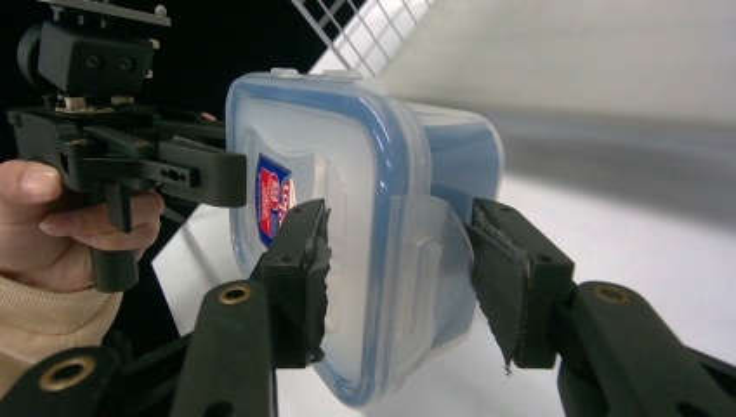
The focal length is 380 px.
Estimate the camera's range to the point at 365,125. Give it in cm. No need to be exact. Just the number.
8
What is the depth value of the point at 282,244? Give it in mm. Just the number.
75
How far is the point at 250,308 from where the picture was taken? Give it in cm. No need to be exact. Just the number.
6
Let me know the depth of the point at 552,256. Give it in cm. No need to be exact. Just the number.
7
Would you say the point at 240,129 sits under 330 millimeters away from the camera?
Yes
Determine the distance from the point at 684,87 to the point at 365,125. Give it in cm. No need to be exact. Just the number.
21
